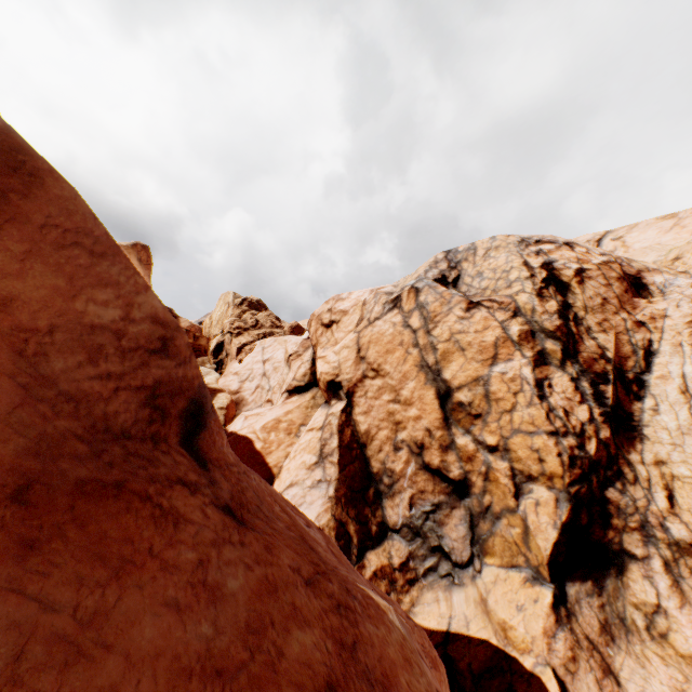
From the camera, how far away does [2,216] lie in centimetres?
165

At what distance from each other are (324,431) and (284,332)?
32.0 metres

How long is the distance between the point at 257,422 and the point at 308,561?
21.8m

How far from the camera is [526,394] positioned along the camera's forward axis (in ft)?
50.8

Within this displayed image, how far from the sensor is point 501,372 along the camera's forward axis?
53.7 ft

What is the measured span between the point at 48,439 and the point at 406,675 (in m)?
3.00

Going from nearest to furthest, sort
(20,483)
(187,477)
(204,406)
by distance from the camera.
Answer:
(20,483) → (187,477) → (204,406)

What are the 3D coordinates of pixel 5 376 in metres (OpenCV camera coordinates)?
(-1.54, 0.14, 1.57)

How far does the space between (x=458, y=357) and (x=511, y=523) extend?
24.9 ft

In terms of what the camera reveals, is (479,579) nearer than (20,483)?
No

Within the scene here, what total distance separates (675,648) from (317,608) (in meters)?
16.8

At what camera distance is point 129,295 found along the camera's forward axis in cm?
213

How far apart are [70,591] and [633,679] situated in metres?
17.7

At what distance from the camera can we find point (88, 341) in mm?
1928

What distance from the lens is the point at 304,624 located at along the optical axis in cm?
224

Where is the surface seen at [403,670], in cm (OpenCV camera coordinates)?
(45, 253, 270)

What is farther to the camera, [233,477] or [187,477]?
[233,477]

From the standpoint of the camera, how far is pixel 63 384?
183 cm

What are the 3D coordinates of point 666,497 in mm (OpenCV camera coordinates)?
(12820, 6075, 13836)

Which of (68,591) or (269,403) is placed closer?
(68,591)

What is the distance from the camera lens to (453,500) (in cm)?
1662

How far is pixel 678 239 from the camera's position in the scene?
44.4m

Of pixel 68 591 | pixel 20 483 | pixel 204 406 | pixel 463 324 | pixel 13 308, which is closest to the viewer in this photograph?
pixel 68 591
